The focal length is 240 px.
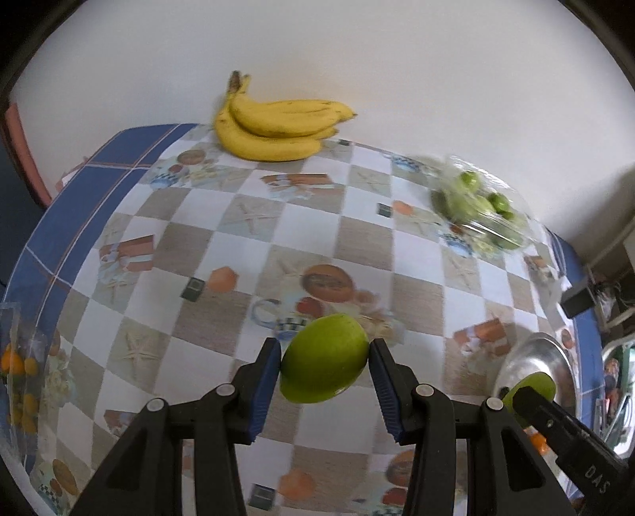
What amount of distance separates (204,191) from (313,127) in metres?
0.174

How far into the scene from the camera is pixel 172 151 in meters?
0.317

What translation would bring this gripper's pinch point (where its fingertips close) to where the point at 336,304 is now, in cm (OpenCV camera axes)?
(1.4, -1.1, 10.3)

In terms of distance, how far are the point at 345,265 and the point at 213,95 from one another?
40.5 cm

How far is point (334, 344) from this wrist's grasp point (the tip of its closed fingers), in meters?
0.021

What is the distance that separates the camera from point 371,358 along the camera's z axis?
0.377ft

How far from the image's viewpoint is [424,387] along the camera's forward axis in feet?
0.259

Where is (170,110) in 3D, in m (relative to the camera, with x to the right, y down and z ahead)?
(-0.318, -0.353, 0.344)

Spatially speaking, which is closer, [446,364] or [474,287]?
[446,364]

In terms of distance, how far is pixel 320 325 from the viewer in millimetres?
119

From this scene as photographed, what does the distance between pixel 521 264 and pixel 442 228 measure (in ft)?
0.573

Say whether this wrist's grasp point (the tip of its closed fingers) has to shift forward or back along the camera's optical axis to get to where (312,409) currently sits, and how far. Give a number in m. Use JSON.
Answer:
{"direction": "forward", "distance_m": 0.054}

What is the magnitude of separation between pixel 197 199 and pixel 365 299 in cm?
23.9

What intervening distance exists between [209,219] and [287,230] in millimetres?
94

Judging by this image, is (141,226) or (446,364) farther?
(141,226)

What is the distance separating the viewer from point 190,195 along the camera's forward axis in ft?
0.898

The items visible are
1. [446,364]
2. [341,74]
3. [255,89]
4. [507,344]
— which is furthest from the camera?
[255,89]

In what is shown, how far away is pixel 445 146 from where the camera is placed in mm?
351

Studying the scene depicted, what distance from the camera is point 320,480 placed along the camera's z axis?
0.503 ft

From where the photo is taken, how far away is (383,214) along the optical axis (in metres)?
0.299

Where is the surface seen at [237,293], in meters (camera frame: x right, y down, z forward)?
(-0.080, 0.013, 0.224)

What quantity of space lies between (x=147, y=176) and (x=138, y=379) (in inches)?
11.83

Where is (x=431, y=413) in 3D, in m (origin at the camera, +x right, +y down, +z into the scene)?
(0.036, 0.043, 0.065)

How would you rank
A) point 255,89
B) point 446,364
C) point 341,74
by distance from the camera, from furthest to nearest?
point 255,89 → point 341,74 → point 446,364

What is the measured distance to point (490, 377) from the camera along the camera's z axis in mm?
215

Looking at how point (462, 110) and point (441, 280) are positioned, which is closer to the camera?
point (441, 280)

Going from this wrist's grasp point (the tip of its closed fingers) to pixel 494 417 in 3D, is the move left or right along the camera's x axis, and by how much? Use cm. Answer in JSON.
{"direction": "right", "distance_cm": 5.8}
